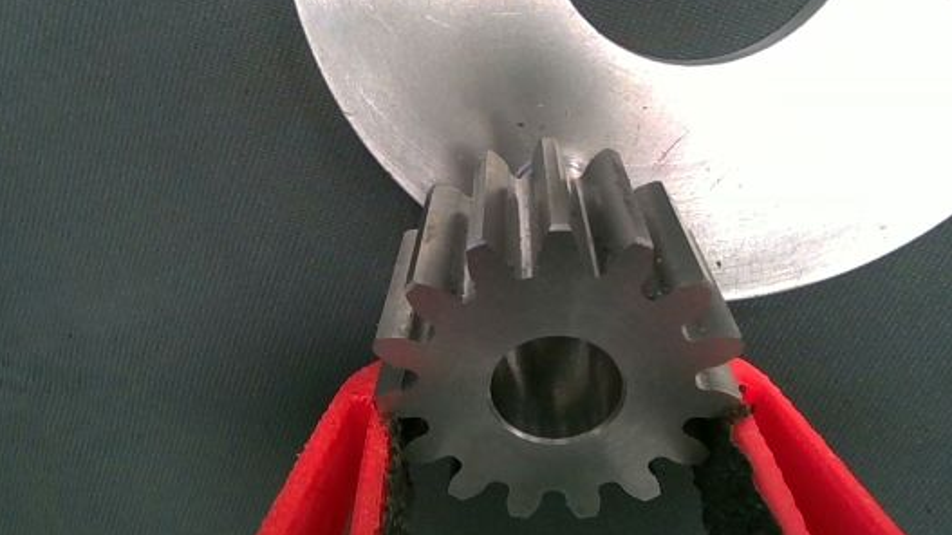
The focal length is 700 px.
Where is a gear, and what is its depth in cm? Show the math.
Location: (557, 329)
Opposite edges: (404, 417), (699, 255)
Size in the image = √((699 − 404)² + (417 − 255)²) = 337 px
Real size ≈ 3.8 cm
Distance from the camera = focal length × real size / size in the image = 700 × 3.8 / 337 = 7.9 cm
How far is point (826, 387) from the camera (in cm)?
13.7
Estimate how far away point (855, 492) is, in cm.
6.8
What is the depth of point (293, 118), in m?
0.130
